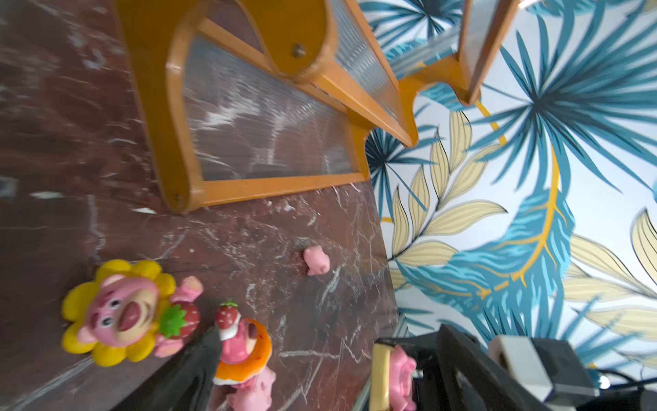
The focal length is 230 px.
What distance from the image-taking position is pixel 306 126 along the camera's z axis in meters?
0.436

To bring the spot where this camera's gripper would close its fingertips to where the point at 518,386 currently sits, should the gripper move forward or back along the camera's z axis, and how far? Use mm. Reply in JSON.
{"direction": "back", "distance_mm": 32}

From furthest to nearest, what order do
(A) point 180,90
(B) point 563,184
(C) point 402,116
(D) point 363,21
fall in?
(B) point 563,184
(C) point 402,116
(D) point 363,21
(A) point 180,90

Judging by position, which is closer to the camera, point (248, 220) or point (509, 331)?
point (248, 220)

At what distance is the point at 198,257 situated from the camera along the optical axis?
210mm

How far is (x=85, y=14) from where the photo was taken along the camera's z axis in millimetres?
174

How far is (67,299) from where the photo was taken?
5.32 inches

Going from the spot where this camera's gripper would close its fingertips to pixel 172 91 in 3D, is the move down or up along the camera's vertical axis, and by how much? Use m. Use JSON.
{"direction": "up", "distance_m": 0.131}

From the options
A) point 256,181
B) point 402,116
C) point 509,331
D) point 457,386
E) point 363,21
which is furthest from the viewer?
point 509,331

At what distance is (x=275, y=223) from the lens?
30.9cm

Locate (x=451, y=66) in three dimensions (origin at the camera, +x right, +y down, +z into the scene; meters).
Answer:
(0.264, -0.278, 0.493)

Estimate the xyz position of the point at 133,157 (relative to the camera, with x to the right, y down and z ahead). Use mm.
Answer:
(-153, -35, 181)

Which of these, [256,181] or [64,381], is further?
[256,181]

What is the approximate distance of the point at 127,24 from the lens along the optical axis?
0.184 meters

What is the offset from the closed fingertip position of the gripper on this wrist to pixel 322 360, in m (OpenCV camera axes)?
(-0.008, 0.160, 0.237)

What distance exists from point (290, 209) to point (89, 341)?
23.6cm

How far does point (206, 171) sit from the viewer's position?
23.3cm

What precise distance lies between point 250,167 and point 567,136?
746mm

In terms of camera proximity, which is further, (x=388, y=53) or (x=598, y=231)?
(x=388, y=53)

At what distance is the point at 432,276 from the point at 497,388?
2.336 ft

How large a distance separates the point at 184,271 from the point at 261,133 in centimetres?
19.4

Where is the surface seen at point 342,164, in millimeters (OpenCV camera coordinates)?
(36, -91, 555)

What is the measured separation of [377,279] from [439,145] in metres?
0.422

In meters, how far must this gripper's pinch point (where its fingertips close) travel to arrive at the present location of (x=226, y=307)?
0.122

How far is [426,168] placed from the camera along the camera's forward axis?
717 millimetres

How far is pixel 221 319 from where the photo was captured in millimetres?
179

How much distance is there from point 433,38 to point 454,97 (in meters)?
0.179
